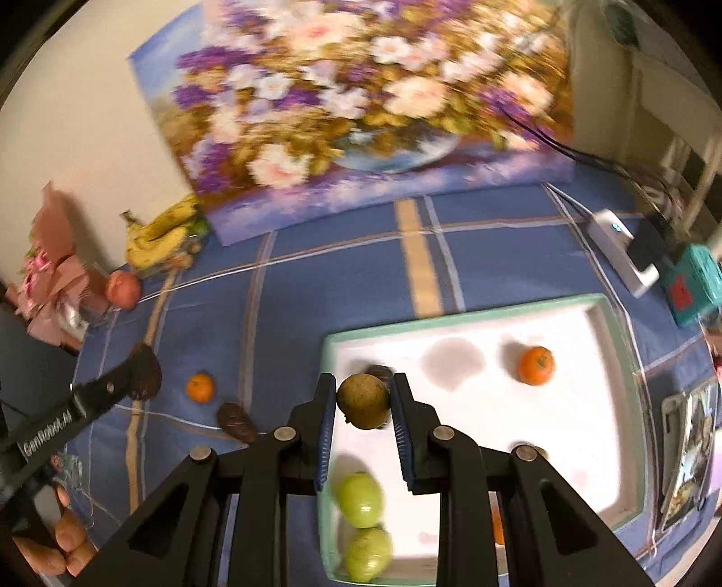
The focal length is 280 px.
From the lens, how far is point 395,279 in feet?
0.977

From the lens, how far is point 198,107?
250 millimetres

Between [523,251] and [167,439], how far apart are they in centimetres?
50.5

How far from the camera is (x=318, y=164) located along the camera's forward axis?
1.087ft

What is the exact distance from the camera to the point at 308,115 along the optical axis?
279 mm

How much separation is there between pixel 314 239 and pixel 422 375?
23.3cm

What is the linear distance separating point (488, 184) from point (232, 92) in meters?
0.373

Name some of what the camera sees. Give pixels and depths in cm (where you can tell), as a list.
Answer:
- round brownish-green fruit [363, 401]: 11.6 cm
- pink wrapped bouquet [54, 271]
- white power strip [621, 251]
- teal box [693, 282]
- white tray [600, 389]
- dark wrinkled fruit [237, 422]: 24.3 cm

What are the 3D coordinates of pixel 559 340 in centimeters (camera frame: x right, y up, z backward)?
(19.7, -3.1, -22.0)

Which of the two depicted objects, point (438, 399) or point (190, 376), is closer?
point (438, 399)

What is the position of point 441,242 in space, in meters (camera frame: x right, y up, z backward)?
(0.096, 0.078, -0.309)

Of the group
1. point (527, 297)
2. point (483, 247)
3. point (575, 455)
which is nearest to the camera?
point (575, 455)

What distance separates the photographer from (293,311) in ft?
1.034

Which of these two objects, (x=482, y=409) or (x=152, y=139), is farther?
(x=152, y=139)

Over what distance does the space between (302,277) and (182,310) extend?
216mm

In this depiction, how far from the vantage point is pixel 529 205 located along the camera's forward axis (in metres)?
0.312

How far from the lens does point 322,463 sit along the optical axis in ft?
0.239

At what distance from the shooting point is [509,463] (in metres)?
0.062
